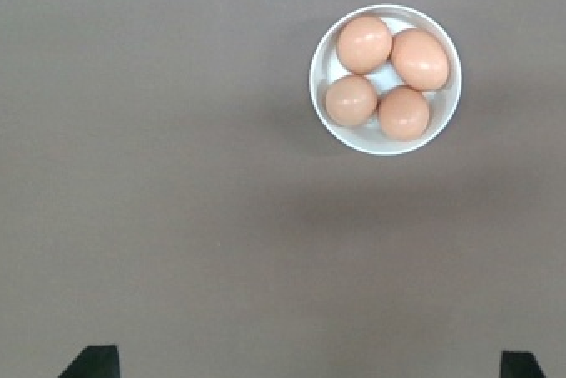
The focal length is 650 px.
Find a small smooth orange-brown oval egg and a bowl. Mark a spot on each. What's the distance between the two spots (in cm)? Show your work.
Small smooth orange-brown oval egg: pixel (363, 45), depth ~ 49.8 cm
Bowl: pixel (366, 137), depth ~ 52.3 cm
Gap in the image plane ~ 7.1 cm
Depth gap = 52.3 - 49.8 = 2.5 cm
Straight-line distance = sqrt(gap in the image plane**2 + depth gap**2) = sqrt(7.1**2 + 2.5**2) = 7.5 cm
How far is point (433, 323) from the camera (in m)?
0.608
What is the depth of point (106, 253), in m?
0.589
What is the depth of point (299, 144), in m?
0.567
